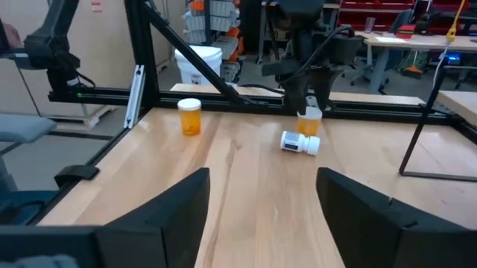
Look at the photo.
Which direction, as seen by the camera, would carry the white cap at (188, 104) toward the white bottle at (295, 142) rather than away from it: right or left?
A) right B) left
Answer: A) right
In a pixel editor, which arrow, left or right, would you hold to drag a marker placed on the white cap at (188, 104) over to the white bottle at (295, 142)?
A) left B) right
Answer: B) right
